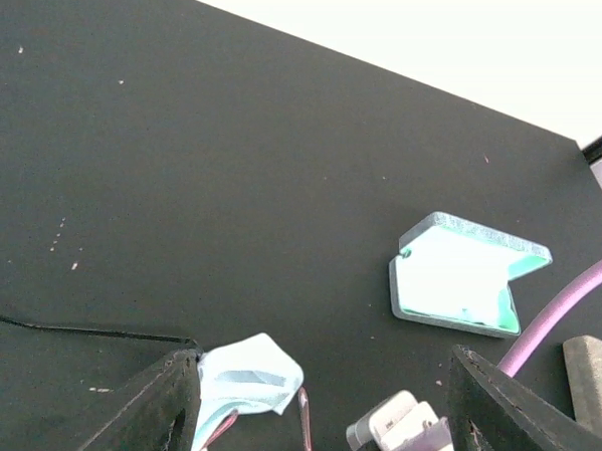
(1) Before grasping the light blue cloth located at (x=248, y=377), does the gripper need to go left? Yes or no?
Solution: yes
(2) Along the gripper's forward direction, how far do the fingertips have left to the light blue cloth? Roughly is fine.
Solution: The remaining forward travel before the fingers are even with the light blue cloth is 0.15 m.
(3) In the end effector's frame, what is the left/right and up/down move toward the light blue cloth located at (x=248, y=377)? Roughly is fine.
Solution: Aligning the claw with the light blue cloth located at (x=248, y=377) in the gripper frame takes 0.06 m to the left and 0.16 m down.
